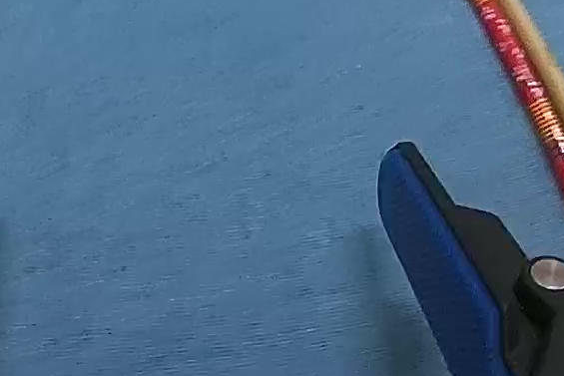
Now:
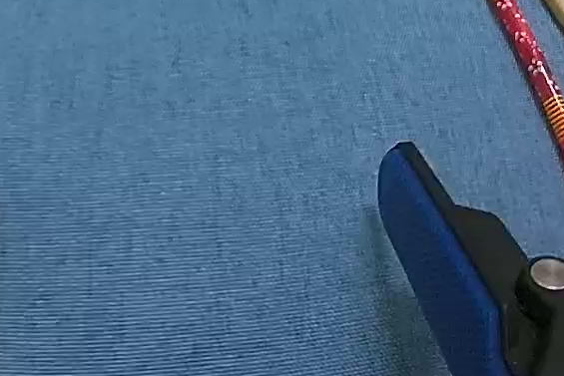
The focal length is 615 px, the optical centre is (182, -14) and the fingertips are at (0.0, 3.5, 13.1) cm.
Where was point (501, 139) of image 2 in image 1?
[490, 144]
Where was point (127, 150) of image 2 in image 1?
[106, 160]
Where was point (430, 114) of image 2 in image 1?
[419, 120]
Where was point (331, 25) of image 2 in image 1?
[317, 34]
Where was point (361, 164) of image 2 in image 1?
[348, 169]
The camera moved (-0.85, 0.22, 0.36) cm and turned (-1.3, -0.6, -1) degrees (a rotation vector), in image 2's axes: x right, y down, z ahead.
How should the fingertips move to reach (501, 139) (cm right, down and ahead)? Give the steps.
Same point in image 1: (490, 144)
Lens distortion: too large to triangulate
Depth by eye ≈ 13.3 cm
Right of the camera ≈ 7.9 cm
Down from the camera ≈ 3.8 cm
Offset = (right, down, depth) - fingertips = (7.9, 3.8, 13.3) - (0.0, 3.5, 13.1) = (7.9, 0.3, 0.2) cm
Would the fingertips close on that exact spot? no
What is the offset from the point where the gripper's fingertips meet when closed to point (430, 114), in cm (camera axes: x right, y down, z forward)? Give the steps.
Same point in image 1: (419, 120)
Lens distortion: too large to triangulate
Depth by eye ≈ 13.8 cm
Right of the camera ≈ 6.0 cm
Down from the camera ≈ 3.1 cm
Offset = (right, down, depth) - fingertips = (6.0, 3.1, 13.8) - (0.0, 3.5, 13.1) = (6.0, -0.4, 0.7) cm
Would the fingertips close on that exact spot? no
